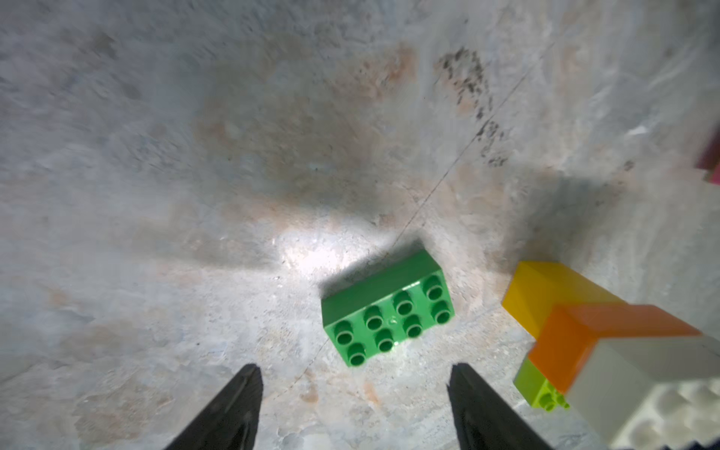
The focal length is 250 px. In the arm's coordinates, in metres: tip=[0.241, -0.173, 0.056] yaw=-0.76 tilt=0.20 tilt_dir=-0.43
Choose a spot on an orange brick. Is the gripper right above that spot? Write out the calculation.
Orange brick: at (576, 324)
Spot straight below the gripper: (344, 317)
Error right in the image ≈ 0.093 m
Error up in the image ≈ 0.008 m (measured parallel to the ground, though from here the point appears below the landing spot)
Image right, in the arm's axes = (cos(yaw), sin(yaw)) = (cos(-0.76), sin(-0.76)) = (0.725, -0.689)
Image up, in the arm's axes = (-sin(yaw), cos(yaw)) = (0.689, 0.725)
Move = error right · image right + error up · image up = 0.093 · (0.725, -0.689) + 0.008 · (0.689, 0.725) = (0.073, -0.058) m
Goal = tip + move = (0.241, -0.173) + (0.073, -0.058) = (0.314, -0.231) m
Length of the move = √(0.073² + (-0.058)²) = 0.093 m
Lined up (within 0.02 m)? 0.093 ≥ 0.02, so no
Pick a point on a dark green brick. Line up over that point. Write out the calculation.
Dark green brick: at (386, 310)
Spot straight below the gripper: (344, 317)
Error right in the image ≈ 0.021 m
Error up in the image ≈ 0.001 m
Image right, in the arm's axes = (cos(yaw), sin(yaw)) = (cos(-0.76), sin(-0.76)) = (0.725, -0.689)
Image up, in the arm's axes = (-sin(yaw), cos(yaw)) = (0.689, 0.725)
Move = error right · image right + error up · image up = 0.021 · (0.725, -0.689) + 0.001 · (0.689, 0.725) = (0.016, -0.014) m
Goal = tip + move = (0.241, -0.173) + (0.016, -0.014) = (0.257, -0.187) m
Length of the move = √(0.016² + (-0.014)²) = 0.021 m
Already lined up (within 0.02 m)? 0.021 ≥ 0.02, so no
